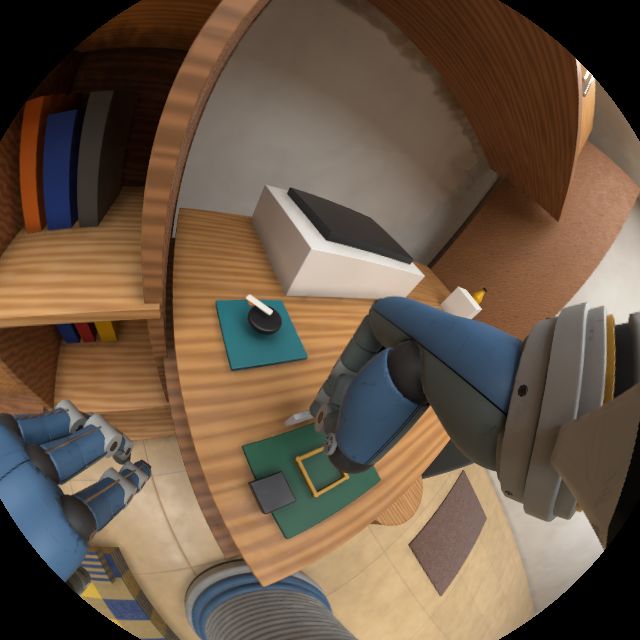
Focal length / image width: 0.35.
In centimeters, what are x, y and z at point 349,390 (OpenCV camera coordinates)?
(1.8, 4.2, 12.8)

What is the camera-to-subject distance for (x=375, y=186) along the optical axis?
3.513ft

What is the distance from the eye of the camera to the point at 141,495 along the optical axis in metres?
0.486

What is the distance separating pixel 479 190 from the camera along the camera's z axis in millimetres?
1396

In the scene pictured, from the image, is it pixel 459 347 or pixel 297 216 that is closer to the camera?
pixel 459 347

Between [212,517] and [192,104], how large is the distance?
0.496 meters

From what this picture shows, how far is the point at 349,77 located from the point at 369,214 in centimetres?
83.1

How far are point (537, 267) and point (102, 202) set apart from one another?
196.3cm

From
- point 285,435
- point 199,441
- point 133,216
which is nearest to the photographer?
point 199,441

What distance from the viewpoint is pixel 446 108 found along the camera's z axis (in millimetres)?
692

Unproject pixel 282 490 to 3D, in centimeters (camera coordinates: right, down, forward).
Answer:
(-4.5, 20.4, 20.7)

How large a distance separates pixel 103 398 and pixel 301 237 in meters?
0.682

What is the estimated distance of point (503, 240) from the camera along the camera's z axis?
1.075 metres

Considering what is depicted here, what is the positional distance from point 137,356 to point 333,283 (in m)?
0.623

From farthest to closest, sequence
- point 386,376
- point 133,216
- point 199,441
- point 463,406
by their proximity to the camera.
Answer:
1. point 133,216
2. point 199,441
3. point 386,376
4. point 463,406

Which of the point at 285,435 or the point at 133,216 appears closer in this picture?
the point at 285,435

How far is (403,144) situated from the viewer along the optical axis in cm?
87.4

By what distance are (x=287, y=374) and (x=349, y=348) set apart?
176mm

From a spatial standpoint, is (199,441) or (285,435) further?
(285,435)

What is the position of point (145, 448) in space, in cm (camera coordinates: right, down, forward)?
(-76.5, 56.3, 63.5)

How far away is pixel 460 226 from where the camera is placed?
1752mm

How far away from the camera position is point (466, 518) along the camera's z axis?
994mm

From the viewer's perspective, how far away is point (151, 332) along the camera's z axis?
281 millimetres
